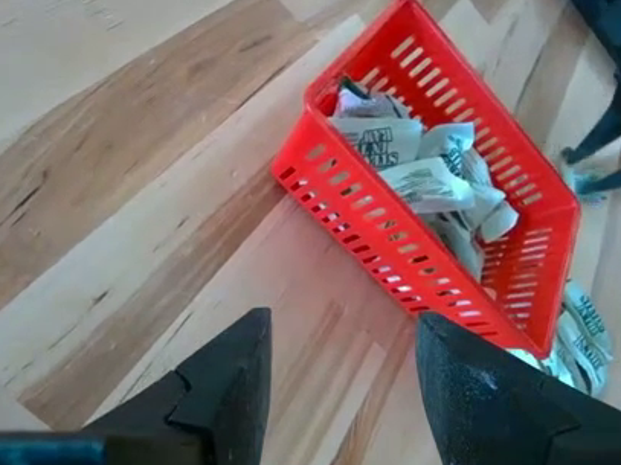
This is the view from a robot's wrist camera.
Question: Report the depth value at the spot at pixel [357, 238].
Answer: 22.4 centimetres

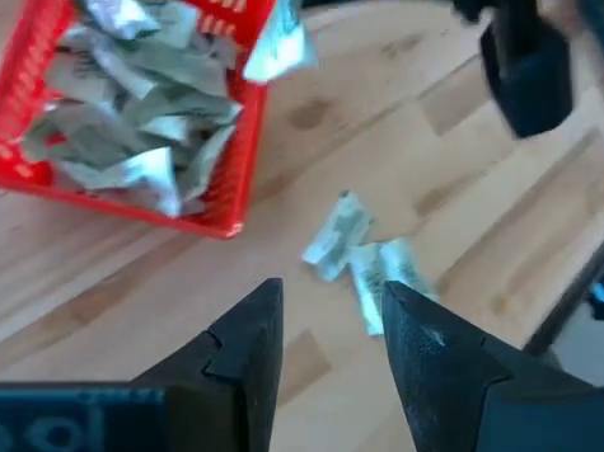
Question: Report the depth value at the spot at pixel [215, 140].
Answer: 23.2 centimetres

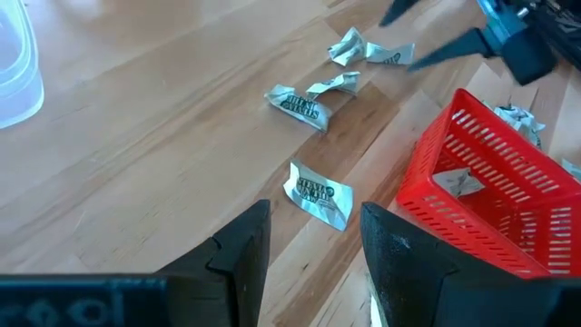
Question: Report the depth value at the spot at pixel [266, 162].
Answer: 22.4 centimetres

